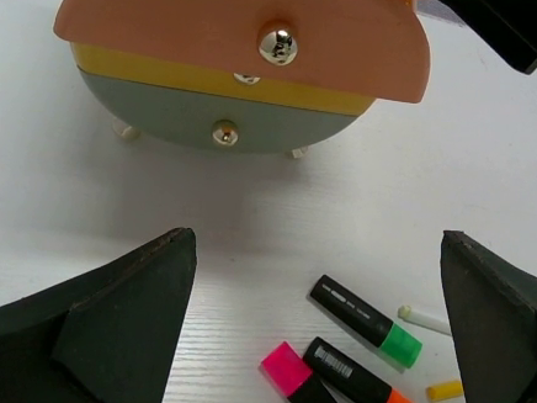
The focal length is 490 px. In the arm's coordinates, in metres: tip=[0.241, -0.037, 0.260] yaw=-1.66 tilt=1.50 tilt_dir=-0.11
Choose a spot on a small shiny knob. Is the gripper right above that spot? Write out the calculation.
Small shiny knob: pixel (277, 48)
Going straight down, the gripper lands at: (193, 397)
Gap right in the picture ~ -0.011 m (measured in the arm's xy plane; from this camera angle, the point appears right of the landing spot)
Gap up in the picture ~ 0.127 m
Picture right, in the arm's axes = (cos(yaw), sin(yaw)) = (cos(-1.66), sin(-1.66)) = (-0.089, -0.996)
Picture up, in the arm's axes = (-sin(yaw), cos(yaw)) = (0.996, -0.089)
Move = gap right * picture right + gap up * picture up = -0.011 * (-0.089, -0.996) + 0.127 * (0.996, -0.089) = (0.127, 0.000) m
Target = tip + move = (0.241, -0.037) + (0.127, 0.000) = (0.368, -0.037) m
Length of the move = sqrt(0.127**2 + 0.000**2) = 0.127 m
Lined up (within 0.02 m)? 0.127 >= 0.02, so no
